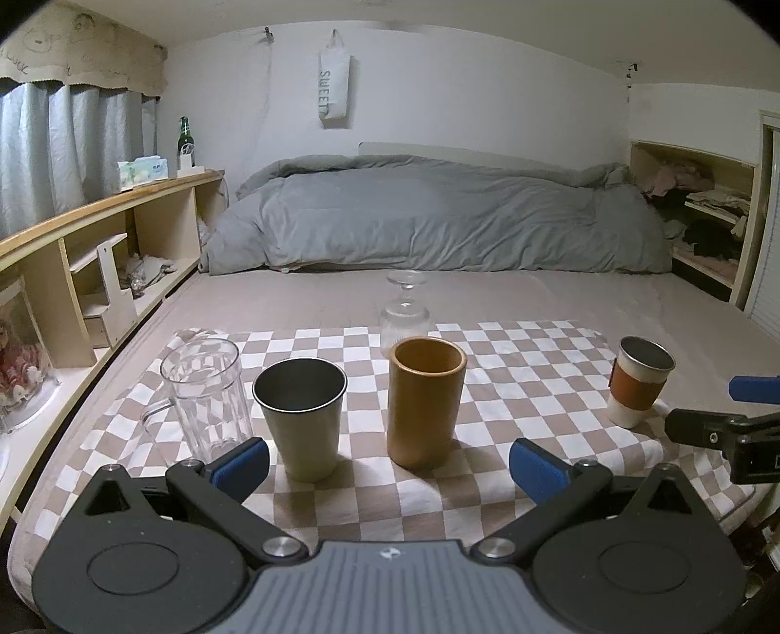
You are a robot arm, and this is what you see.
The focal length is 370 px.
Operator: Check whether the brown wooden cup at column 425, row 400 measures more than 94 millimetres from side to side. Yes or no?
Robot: No
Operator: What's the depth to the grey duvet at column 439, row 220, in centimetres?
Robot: Roughly 113.9 centimetres
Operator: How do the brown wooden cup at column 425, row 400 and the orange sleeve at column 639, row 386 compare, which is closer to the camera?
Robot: The brown wooden cup
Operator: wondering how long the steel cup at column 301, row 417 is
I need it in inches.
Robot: Roughly 4.5 inches
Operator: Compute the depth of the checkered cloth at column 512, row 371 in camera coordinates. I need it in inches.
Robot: Roughly 20.4 inches
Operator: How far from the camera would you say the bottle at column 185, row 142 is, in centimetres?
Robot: Roughly 109.0 centimetres
